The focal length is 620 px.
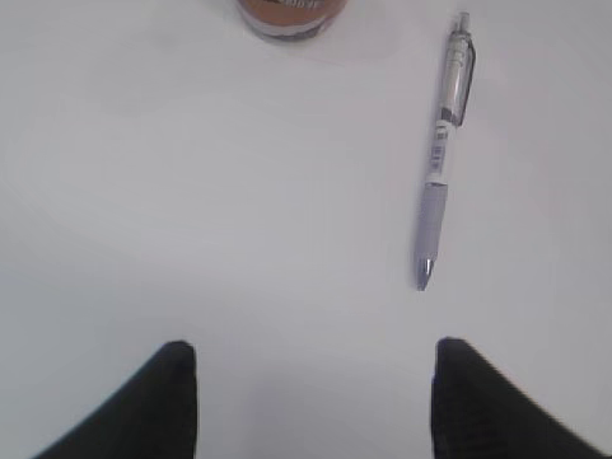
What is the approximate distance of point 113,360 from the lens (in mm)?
278

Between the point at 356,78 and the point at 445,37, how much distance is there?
0.174ft

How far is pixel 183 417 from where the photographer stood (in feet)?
0.353

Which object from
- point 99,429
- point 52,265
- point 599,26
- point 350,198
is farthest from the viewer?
point 599,26

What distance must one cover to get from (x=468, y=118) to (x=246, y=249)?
5.21 inches

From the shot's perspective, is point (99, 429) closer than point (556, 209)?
Yes

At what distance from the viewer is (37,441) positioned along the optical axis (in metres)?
0.270

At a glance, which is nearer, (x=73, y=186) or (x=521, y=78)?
(x=73, y=186)

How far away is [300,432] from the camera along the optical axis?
0.292 m

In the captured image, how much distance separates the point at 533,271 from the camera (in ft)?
1.056

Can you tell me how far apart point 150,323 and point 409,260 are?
126mm

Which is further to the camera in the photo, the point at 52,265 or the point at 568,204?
the point at 568,204

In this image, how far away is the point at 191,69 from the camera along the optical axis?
293 millimetres

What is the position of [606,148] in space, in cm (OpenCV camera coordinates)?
(15.9, -4.3, 33.5)

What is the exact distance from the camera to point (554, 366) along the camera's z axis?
0.321 m

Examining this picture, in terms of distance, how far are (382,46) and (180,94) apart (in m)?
0.103

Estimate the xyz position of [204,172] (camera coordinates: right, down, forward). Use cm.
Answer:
(-4.7, -2.7, 29.1)

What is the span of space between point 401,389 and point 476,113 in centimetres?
14.4

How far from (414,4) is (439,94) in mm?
48

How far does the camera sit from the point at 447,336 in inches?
12.21

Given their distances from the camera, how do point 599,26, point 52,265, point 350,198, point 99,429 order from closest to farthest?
point 99,429, point 52,265, point 350,198, point 599,26

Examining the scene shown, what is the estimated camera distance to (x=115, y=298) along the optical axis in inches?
11.01

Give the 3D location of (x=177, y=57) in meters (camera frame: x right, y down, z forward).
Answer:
(-0.060, -0.080, 0.292)
